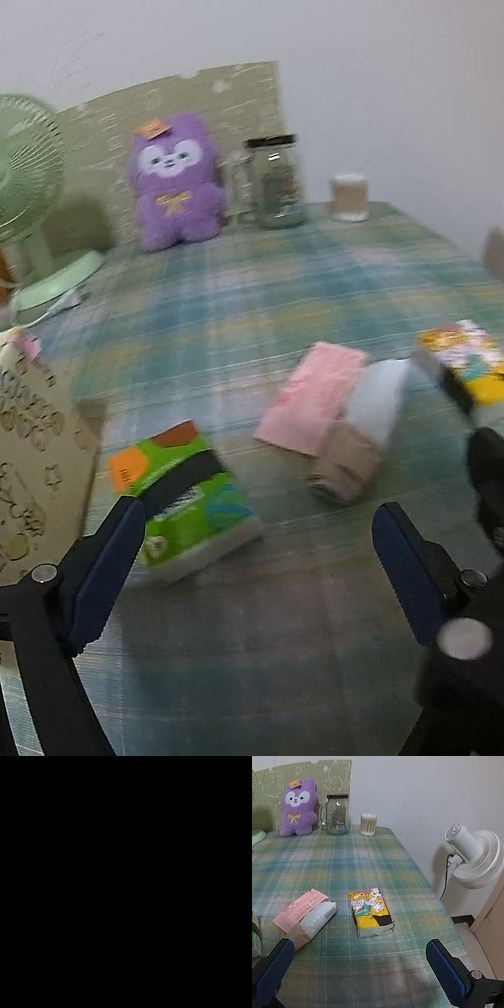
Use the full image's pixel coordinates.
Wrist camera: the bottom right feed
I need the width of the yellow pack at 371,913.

I'd estimate 5 cm.

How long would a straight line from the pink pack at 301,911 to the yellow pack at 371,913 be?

Close to 11 cm.

